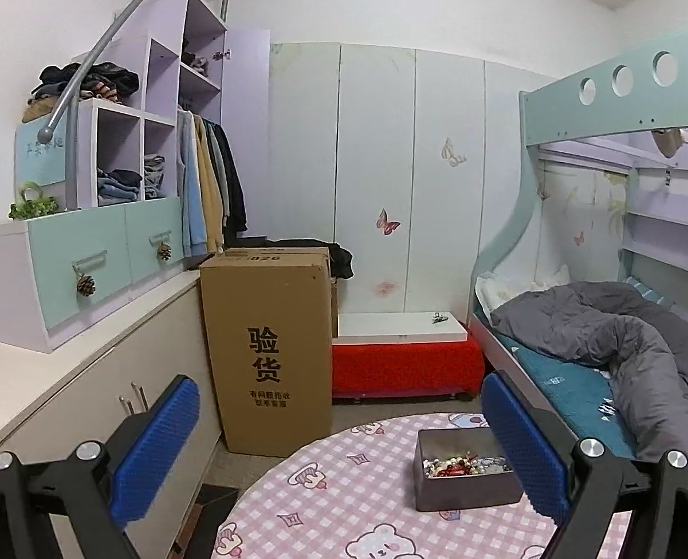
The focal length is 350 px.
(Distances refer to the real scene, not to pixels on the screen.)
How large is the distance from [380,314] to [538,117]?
4.433 ft

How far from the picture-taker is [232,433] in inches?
51.50

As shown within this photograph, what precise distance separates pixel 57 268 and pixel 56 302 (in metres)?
0.08

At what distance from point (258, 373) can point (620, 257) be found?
2.27 metres

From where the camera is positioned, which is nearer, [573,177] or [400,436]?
[400,436]

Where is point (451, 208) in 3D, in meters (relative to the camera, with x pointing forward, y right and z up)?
(1.782, 0.564, 0.372)

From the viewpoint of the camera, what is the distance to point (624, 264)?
1.83m

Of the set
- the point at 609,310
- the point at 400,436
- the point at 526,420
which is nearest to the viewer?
the point at 526,420

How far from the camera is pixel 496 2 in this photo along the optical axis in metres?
1.46

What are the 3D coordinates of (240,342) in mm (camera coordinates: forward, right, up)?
(1200, -365, -221)

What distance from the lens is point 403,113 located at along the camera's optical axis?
1.65m

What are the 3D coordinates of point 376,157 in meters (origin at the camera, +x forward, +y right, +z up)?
(1.714, 0.163, 0.618)

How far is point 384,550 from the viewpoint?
0.31 m

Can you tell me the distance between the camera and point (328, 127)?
1.67m

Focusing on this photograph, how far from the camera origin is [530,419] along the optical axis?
0.08 m

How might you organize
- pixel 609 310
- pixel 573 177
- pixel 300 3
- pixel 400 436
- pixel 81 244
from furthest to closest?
pixel 573 177 > pixel 300 3 > pixel 609 310 > pixel 81 244 > pixel 400 436

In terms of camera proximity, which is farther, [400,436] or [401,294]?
[401,294]

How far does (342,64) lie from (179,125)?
36.07 inches

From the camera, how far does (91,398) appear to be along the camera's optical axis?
567mm

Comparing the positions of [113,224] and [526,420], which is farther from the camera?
[113,224]

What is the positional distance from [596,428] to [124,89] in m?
1.76

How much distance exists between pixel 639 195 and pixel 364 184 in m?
1.80

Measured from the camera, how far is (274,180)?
68.26 inches
